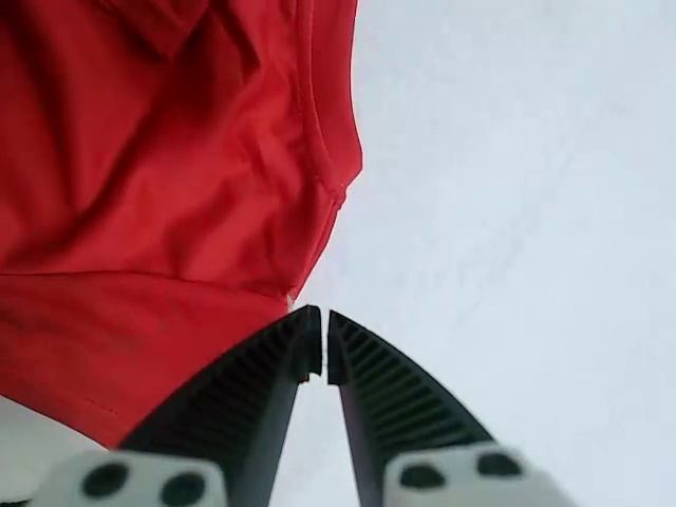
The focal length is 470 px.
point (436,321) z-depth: 9.6 inches
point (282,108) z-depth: 8.2 inches
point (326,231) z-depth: 8.7 inches
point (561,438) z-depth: 10.7 inches
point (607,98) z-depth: 9.5 inches
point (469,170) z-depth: 9.2 inches
